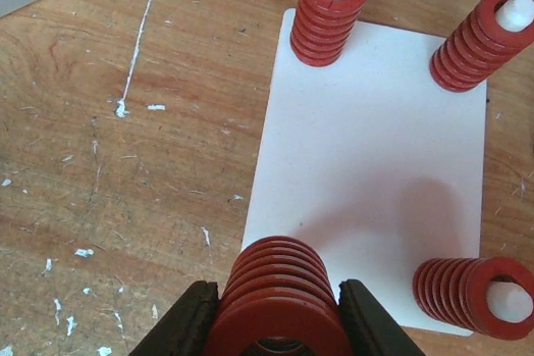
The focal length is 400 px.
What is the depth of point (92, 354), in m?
0.19
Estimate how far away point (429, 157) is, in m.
0.21
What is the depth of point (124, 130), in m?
0.22
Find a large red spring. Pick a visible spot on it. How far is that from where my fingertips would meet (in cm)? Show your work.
Where the fingertips would meet: pixel (279, 299), depth ≈ 9.6 cm
Large red spring: pixel (479, 45), depth ≈ 18.1 cm
Ahead = object depth − fingertip depth = 18.1 − 9.6 = 8.5 cm
Right of the fingertips ≈ 9.3 cm
Down from the fingertips ≈ -8.7 cm
Straight-line distance = √(ahead² + right² + down²) = √(8.5² + 9.3² + (-8.7)²) = 15.3 cm
